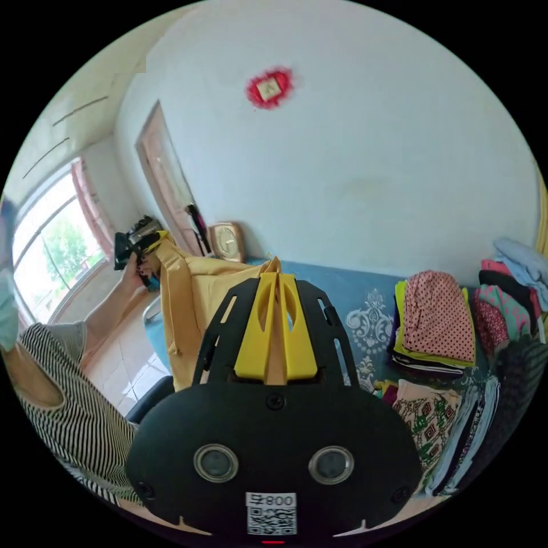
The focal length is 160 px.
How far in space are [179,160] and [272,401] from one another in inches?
75.29

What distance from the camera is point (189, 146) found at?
3.317ft

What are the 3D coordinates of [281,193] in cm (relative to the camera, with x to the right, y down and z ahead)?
(4.2, -53.6, 95.0)

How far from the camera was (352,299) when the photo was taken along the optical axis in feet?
2.749

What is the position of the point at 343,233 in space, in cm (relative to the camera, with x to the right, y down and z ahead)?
(41.6, -26.8, 90.2)

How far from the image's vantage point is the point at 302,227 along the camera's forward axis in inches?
40.49

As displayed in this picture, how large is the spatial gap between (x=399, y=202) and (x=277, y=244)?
0.877 metres

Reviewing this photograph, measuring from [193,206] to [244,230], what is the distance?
0.726 meters

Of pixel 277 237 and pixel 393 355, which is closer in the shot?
pixel 393 355

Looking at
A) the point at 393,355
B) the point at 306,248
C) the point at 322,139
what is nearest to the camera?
the point at 393,355

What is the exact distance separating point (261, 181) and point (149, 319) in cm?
148.6

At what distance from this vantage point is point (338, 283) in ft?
3.132

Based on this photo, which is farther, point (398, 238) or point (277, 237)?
point (277, 237)

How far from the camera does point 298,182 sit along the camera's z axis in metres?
0.848

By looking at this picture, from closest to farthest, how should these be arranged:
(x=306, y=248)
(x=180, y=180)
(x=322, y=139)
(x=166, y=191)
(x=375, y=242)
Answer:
(x=322, y=139) → (x=375, y=242) → (x=306, y=248) → (x=180, y=180) → (x=166, y=191)

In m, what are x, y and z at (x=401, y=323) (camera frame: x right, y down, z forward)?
(0.504, 0.187, 0.507)

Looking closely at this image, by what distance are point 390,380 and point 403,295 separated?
368 millimetres

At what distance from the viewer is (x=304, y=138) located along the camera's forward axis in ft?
2.146

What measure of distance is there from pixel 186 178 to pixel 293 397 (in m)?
1.868

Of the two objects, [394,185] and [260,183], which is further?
[260,183]

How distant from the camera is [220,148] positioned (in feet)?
3.007

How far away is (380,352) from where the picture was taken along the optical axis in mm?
573

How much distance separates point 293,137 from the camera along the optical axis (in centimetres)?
67.6
